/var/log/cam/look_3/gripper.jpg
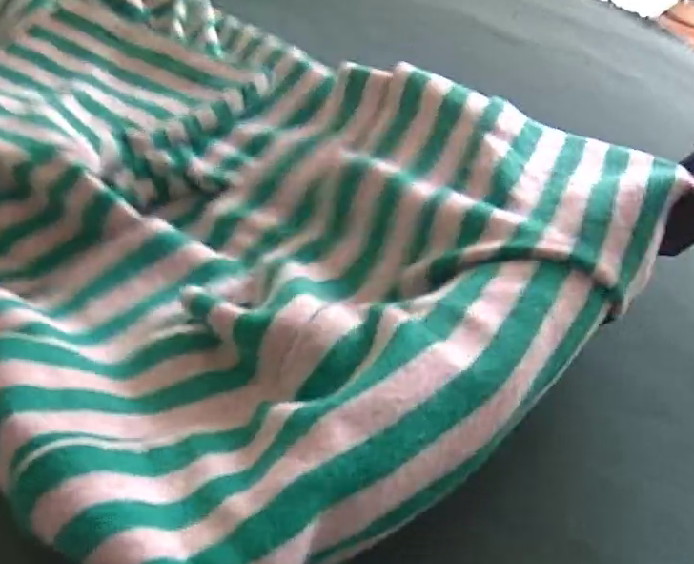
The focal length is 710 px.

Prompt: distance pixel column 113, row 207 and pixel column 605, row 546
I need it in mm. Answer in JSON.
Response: {"answer_mm": 206}

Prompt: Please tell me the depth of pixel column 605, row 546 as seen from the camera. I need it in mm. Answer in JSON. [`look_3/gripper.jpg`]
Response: {"answer_mm": 205}

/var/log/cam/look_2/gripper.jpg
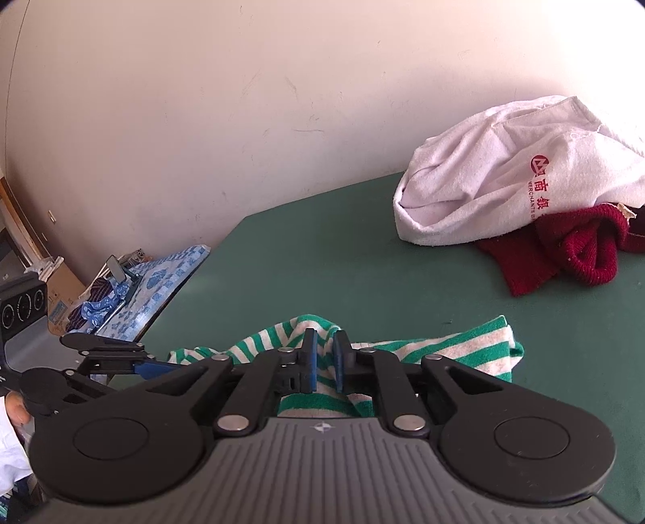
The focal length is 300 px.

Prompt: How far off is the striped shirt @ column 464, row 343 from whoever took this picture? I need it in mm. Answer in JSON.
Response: {"answer_mm": 152}

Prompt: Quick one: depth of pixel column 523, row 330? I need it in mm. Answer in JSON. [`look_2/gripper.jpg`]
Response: {"answer_mm": 178}

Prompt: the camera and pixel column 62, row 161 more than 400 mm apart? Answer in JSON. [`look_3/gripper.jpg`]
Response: {"answer": false}

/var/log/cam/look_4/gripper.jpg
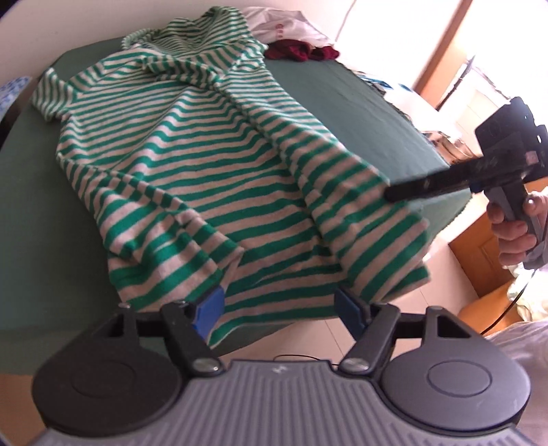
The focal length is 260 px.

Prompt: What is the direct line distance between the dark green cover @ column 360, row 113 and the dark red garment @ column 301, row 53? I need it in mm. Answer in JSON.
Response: {"answer_mm": 258}

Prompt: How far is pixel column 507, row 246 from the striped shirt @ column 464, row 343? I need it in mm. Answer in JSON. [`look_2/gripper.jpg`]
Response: {"answer_mm": 133}

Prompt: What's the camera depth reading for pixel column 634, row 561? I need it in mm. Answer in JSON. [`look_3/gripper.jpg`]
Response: {"answer_mm": 202}

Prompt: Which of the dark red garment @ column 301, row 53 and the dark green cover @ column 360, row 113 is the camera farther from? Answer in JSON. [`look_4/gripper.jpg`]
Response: {"answer": "dark red garment"}

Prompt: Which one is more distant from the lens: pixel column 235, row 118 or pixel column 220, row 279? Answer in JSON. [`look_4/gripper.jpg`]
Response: {"answer": "pixel column 235, row 118"}

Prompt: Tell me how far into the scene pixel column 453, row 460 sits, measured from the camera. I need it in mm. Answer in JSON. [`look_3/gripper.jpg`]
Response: {"answer_mm": 162}

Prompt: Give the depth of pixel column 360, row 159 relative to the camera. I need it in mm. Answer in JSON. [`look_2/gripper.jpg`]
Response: {"answer_mm": 520}

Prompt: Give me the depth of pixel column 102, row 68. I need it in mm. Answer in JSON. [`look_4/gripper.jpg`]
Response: {"answer_mm": 313}

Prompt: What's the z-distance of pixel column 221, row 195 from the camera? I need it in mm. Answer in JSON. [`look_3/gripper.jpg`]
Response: {"answer_mm": 290}

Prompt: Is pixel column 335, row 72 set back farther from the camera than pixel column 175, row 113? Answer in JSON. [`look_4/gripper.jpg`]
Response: {"answer": true}

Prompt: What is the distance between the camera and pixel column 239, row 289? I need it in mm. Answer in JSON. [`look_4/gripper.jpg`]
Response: {"answer_mm": 194}

